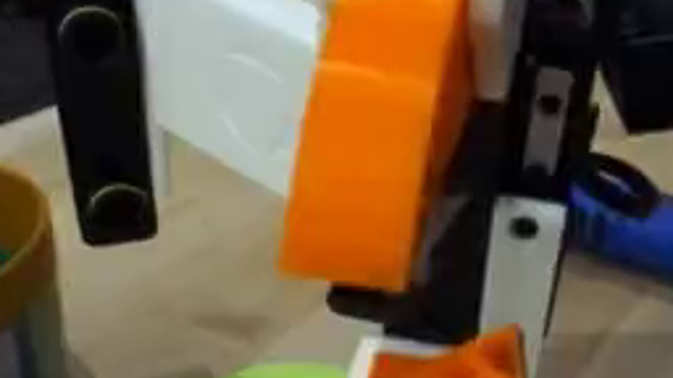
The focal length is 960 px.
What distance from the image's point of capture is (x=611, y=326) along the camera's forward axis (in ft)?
1.55

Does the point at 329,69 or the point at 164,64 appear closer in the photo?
the point at 329,69

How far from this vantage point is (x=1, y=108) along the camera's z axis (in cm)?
297.9

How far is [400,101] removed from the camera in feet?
0.48

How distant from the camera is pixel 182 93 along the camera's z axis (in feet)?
1.01

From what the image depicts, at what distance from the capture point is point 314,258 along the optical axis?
153 millimetres

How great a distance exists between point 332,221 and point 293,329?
1.113ft

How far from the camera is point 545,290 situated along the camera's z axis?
0.795 ft

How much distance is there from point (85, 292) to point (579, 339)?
25.4cm

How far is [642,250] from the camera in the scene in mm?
498

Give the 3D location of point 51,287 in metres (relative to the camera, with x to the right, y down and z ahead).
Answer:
(-0.106, 0.039, 0.390)

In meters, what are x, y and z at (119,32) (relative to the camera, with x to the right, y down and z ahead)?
(-0.062, -0.045, 0.310)

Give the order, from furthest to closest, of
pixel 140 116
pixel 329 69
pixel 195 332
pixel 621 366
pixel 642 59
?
pixel 195 332 → pixel 621 366 → pixel 140 116 → pixel 642 59 → pixel 329 69

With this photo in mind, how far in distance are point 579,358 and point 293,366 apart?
0.454 ft

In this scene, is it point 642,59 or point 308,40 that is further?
point 642,59

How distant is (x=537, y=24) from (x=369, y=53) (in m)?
0.09

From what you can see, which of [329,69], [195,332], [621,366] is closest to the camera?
[329,69]

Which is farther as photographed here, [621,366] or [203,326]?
[203,326]

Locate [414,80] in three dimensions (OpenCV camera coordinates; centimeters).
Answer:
(1.2, -1.6, 14.6)

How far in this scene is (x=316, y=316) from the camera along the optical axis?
1.623 ft

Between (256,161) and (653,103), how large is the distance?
0.406ft

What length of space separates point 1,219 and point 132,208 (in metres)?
0.12

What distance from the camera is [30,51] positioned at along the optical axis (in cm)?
340.3
